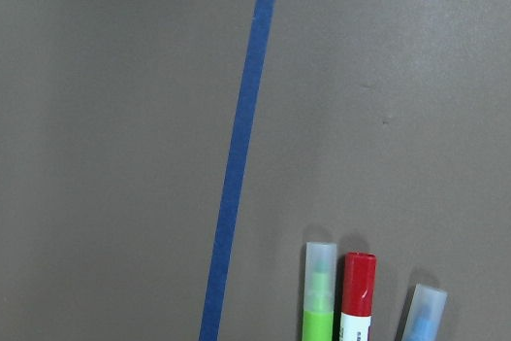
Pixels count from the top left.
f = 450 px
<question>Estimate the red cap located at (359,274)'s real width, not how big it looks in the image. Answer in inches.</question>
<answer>0.6</answer>
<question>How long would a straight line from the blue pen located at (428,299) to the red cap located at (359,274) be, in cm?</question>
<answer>3.7</answer>
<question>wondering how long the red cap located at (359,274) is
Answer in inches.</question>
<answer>1.2</answer>
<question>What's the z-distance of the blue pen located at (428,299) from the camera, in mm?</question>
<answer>226</answer>
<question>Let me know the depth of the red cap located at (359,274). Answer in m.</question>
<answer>0.228</answer>
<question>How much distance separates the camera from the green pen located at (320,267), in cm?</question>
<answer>23.4</answer>
